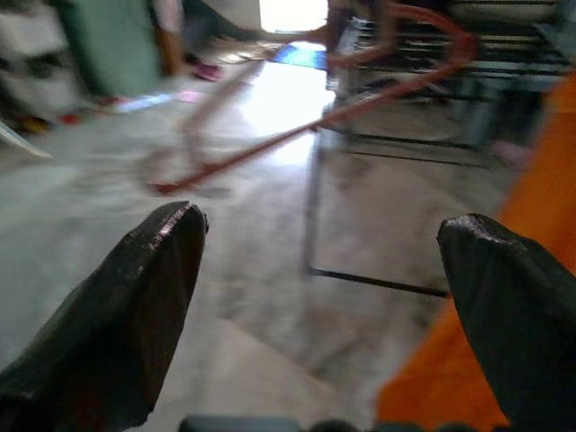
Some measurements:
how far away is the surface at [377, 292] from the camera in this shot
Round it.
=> approx. 97 cm
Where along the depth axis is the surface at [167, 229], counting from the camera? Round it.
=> approx. 8 cm
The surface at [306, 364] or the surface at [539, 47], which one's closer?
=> the surface at [306, 364]
